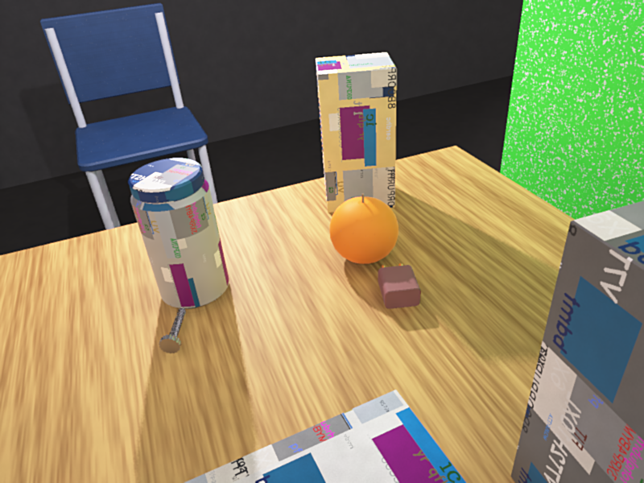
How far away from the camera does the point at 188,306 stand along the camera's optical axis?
51.9cm

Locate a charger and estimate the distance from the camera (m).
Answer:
(398, 286), 0.499 m

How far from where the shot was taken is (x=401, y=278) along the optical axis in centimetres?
51.0

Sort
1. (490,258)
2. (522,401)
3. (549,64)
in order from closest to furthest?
(522,401), (490,258), (549,64)

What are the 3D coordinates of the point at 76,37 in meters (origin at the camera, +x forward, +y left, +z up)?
(1.851, 0.880, 0.732)

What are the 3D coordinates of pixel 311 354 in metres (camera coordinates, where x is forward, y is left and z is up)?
(0.464, 0.010, -0.102)

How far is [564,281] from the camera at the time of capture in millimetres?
254

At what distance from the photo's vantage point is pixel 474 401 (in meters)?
0.410

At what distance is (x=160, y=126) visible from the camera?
6.373 ft

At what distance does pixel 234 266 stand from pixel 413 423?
27.6cm

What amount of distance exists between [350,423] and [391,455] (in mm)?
40

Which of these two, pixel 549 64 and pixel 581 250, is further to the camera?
pixel 549 64

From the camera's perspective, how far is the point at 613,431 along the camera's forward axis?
247 mm

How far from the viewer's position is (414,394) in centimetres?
41.9

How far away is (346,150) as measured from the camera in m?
0.621

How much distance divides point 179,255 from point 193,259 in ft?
0.045

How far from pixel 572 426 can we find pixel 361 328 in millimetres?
233

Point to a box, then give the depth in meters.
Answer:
[357, 127], 0.605 meters
